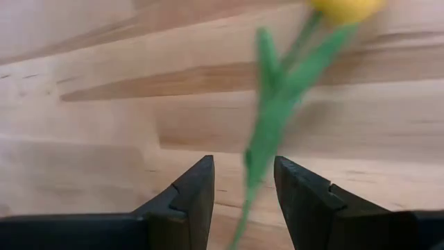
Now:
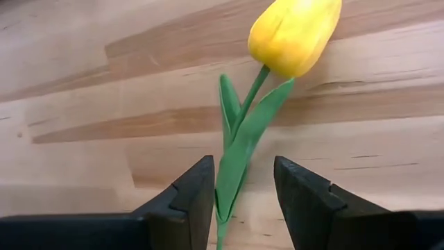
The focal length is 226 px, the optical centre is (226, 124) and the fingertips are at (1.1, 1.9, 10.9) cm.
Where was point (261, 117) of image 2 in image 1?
[302, 74]
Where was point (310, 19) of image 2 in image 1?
out of view
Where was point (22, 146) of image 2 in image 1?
[51, 104]
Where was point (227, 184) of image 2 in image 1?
[260, 148]
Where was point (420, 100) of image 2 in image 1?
out of view
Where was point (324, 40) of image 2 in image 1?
out of view
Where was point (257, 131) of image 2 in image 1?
[296, 91]
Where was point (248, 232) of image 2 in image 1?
[274, 198]
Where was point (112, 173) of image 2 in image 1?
[138, 134]
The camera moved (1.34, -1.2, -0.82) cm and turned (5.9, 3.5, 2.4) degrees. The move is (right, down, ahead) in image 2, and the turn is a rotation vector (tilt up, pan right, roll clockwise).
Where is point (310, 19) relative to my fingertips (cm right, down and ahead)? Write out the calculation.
In image 1: out of view, so can't triangulate
Depth ≈ 9.3 cm
Right of the camera = (x − centre x) × depth ÷ focal length = (310 − 226) × 9.3 ÷ 226 = 3.5 cm
Down from the camera = (y − centre y) × depth ÷ focal length = (19 − 124) × 9.3 ÷ 226 = -4.3 cm
Offset = (right, down, depth) − fingertips = (3.5, -4.3, 9.3) − (1.1, 1.9, 10.9) = (2.4, -6.2, -1.6) cm
If I closed now, would that point be between the fingertips? no
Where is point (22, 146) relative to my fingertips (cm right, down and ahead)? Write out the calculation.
In image 1: (51, 104)
Lens distortion: small
Corrected for the turn = (51, 104) rotated by (-5.9, -3.5, -2.4) degrees = (28, 135)
Shift in y = 135 − 146 = -11 px
Pixels from centre = 135 − 124 = 11 px
Depth = (focal length × move down − pixels from centre × move ahead) ÷ shift = (226 × (-1.2) − 11 × (-0.82)) ÷ (-11) = (-271.2 − (-9.02)) ÷ (-11) = -262.18 ÷ (-11) = 23.8 cm
Right of the camera ≈ -21.8 cm
Down from the camera ≈ 2.3 cm
Offset = (right, down, depth) − fingertips = (-21.8, 2.3, 23.8) − (1.1, 1.9, 10.9) = (-22.9, 0.4, 12.9) cm
If I closed now, would that point be between the fingertips? no
